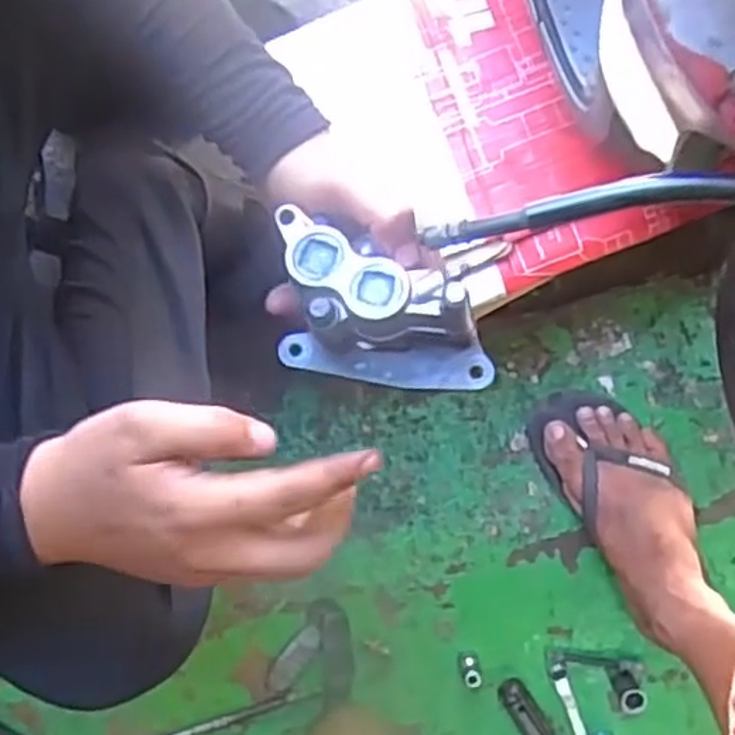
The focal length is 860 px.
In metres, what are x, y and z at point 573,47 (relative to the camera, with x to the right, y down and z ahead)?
(0.147, -0.229, 0.618)

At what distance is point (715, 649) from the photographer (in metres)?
0.689

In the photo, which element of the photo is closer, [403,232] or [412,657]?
[403,232]

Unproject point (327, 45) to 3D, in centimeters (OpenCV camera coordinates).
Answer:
(-3.4, -27.1, 73.3)

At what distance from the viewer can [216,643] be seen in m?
0.857

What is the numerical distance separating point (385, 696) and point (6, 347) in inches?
20.13

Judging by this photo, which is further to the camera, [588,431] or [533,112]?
[588,431]

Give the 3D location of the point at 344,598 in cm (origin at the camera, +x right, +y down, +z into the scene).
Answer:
(-2.3, 22.8, 84.4)

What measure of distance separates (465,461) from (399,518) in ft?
0.286

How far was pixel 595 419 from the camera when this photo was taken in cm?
83.0

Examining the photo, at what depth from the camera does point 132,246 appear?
2.320 feet

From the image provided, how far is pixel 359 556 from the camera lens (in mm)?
853

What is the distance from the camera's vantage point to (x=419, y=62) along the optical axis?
0.727 meters

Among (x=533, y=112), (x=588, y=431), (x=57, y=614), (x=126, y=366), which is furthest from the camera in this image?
(x=588, y=431)

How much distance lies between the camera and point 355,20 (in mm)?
737

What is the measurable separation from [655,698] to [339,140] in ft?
2.108

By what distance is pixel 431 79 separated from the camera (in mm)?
725

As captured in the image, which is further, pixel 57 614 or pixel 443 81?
pixel 443 81

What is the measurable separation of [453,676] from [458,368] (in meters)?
0.512

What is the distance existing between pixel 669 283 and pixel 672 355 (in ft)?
0.262

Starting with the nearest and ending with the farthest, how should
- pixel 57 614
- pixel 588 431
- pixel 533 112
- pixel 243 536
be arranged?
pixel 243 536, pixel 57 614, pixel 533 112, pixel 588 431

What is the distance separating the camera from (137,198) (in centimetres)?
73.0

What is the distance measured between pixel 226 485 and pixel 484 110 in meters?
0.457
